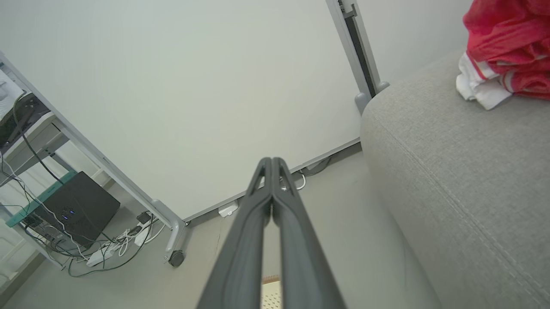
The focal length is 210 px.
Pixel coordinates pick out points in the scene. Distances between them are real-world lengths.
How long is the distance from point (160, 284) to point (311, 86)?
3.264 feet

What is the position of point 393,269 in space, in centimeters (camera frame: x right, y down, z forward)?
(28.9, 27.6, 49.0)

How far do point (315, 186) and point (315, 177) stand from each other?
4.9 centimetres

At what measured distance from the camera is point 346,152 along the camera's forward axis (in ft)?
2.978

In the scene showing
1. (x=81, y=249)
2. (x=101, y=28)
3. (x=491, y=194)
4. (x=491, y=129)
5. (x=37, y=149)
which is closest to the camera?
(x=491, y=194)

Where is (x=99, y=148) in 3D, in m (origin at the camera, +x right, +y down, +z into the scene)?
(-0.677, -0.023, 0.808)

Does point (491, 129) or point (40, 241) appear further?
point (40, 241)

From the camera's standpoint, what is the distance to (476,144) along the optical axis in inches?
8.74

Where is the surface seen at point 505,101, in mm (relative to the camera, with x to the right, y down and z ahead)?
(275, -63, 232)

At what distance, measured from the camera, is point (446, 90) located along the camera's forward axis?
30.9cm

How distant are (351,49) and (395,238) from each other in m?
0.566

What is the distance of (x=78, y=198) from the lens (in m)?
1.722

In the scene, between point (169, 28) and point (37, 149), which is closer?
point (169, 28)

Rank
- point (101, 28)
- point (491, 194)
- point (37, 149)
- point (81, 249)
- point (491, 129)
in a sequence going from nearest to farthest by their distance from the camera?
point (491, 194)
point (491, 129)
point (101, 28)
point (37, 149)
point (81, 249)

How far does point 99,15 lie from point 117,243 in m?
1.370

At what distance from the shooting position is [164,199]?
37.44 inches

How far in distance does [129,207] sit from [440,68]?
230.3cm

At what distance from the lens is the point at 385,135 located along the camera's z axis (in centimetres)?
35.8

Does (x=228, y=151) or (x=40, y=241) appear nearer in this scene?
(x=228, y=151)

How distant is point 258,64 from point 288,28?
134mm

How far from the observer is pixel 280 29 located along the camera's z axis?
2.016ft

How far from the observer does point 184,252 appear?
95.1 centimetres

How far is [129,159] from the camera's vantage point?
0.838 m
